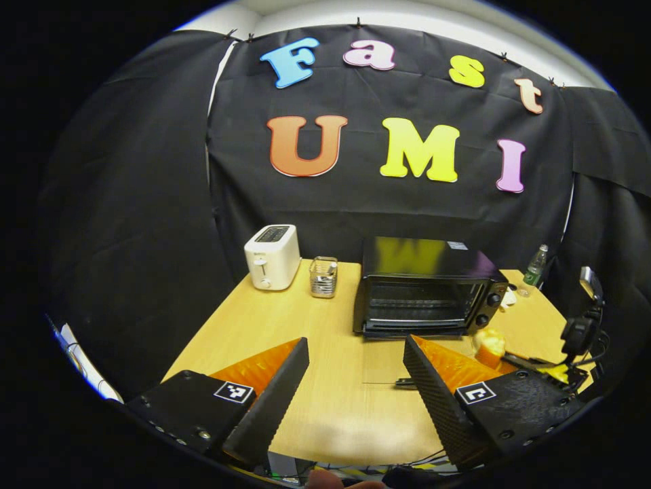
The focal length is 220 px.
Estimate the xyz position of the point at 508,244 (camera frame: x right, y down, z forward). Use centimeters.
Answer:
(80.5, -0.8, 70.8)

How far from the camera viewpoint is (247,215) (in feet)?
2.707

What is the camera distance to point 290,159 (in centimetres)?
74.7

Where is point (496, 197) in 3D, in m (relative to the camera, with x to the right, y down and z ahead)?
(0.695, -0.231, 0.675)

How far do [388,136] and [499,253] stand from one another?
0.748m

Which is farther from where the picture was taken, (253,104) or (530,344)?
(253,104)

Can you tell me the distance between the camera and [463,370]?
0.078 metres

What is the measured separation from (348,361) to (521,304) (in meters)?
0.547

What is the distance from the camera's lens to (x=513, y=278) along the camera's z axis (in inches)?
21.93

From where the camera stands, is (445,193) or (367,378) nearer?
(367,378)

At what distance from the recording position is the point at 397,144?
0.709m

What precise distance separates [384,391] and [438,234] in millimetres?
700

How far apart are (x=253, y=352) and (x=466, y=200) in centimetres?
90.4

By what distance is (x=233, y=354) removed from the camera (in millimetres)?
370

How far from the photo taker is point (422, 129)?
0.662m

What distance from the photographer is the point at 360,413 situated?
246 millimetres

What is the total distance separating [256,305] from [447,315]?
1.537 ft

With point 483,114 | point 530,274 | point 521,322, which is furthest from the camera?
point 483,114

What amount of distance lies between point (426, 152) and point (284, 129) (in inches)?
21.60

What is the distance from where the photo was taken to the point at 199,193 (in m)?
0.698

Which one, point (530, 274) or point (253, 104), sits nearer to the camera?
point (530, 274)

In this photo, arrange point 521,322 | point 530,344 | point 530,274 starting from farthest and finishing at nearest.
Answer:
point 530,274 > point 521,322 > point 530,344

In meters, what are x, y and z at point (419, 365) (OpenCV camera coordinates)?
(0.052, 0.082, 0.100)
